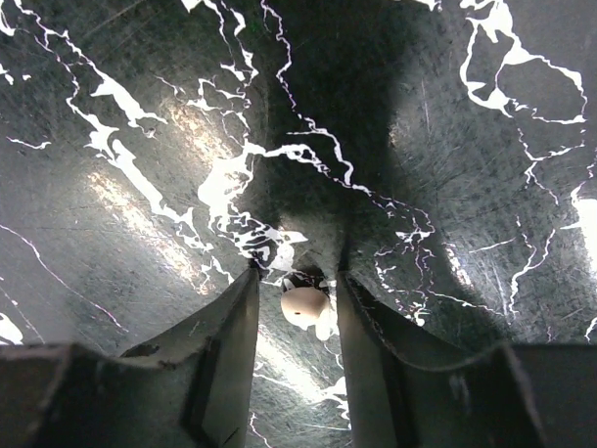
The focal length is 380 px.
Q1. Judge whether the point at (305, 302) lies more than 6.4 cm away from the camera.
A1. yes

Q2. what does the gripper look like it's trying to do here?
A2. it seems to be picking up or putting down a small cream object.

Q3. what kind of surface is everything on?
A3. a shiny black surface with white marble-like veins

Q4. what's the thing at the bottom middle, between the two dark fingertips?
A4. a small cream rounded object, maybe an earbud

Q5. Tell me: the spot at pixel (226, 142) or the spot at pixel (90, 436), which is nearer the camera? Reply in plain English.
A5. The spot at pixel (90, 436) is closest.

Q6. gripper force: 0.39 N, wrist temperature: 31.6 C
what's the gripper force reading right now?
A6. 0.39 N

